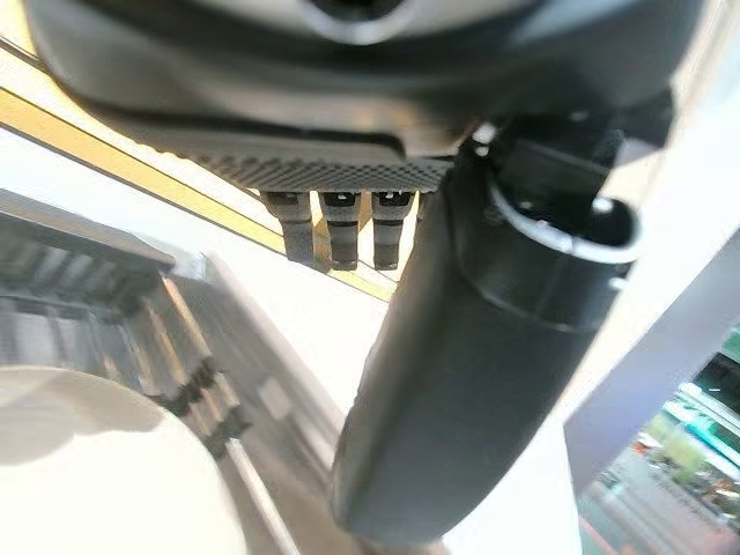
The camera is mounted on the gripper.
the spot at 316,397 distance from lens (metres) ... 0.343
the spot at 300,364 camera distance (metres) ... 0.367
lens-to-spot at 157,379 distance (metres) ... 0.351
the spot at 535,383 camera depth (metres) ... 0.060
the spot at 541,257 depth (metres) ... 0.051
